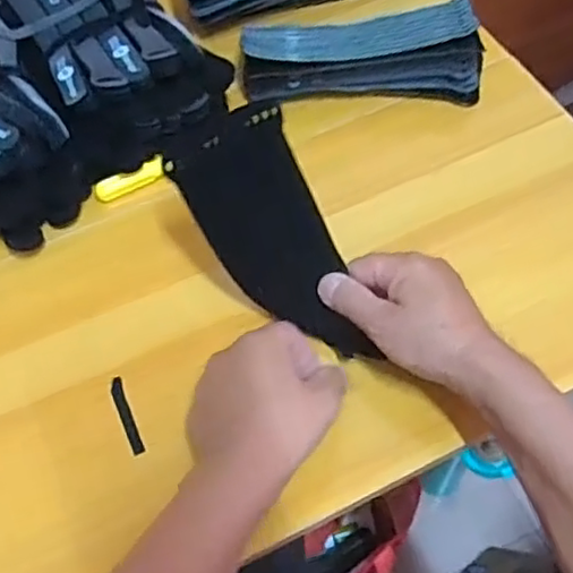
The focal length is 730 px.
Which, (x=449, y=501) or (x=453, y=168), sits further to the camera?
(x=449, y=501)

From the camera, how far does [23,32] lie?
0.61 meters

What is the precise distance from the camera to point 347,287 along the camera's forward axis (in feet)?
1.62

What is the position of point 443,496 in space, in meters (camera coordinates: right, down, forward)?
(0.219, 0.294, 0.999)

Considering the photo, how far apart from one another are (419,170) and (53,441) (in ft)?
1.15

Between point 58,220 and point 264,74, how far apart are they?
21.7 centimetres

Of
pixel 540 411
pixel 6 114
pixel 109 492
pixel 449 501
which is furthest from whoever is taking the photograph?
pixel 449 501

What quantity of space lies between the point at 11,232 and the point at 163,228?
11.7 centimetres

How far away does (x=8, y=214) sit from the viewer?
570mm

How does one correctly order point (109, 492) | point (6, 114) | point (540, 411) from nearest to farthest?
point (540, 411) < point (109, 492) < point (6, 114)

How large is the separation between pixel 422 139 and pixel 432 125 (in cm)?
1.9

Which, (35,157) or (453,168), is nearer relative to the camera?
(35,157)

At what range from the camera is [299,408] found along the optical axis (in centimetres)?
42.6

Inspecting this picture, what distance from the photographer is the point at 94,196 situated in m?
0.60

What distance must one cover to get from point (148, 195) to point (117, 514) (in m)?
0.26

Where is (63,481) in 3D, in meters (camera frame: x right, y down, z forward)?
(-0.148, 0.130, 0.477)

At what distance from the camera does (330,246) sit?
0.50 metres

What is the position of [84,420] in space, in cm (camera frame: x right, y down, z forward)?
(-14.0, 9.3, 49.9)

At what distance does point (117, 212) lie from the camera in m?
0.60

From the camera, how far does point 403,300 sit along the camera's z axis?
0.46 m

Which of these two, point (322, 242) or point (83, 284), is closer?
point (322, 242)

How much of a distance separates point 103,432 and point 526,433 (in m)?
0.28

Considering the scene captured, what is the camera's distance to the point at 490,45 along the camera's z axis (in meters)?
0.69
